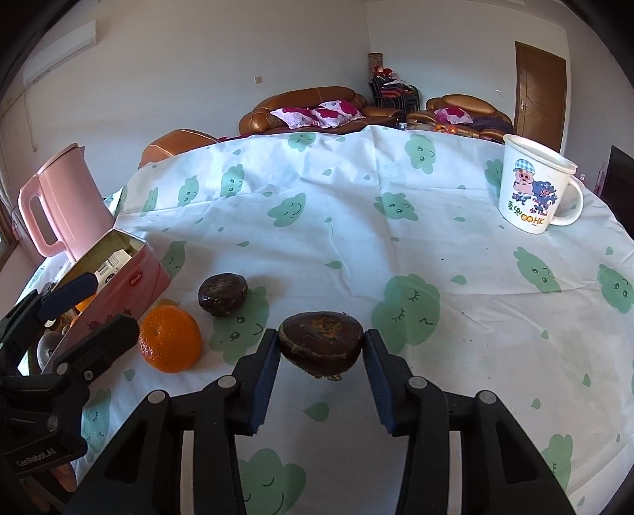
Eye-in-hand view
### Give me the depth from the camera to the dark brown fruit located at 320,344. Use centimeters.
Roughly 10 centimeters from the viewpoint.

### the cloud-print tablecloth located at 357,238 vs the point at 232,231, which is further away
The more distant is the point at 232,231.

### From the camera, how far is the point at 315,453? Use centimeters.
It's 10 centimeters away.

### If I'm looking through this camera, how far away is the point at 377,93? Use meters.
That's 3.16 meters.

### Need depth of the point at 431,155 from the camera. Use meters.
Close to 0.29 meters.

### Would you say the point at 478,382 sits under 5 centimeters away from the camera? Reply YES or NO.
NO.

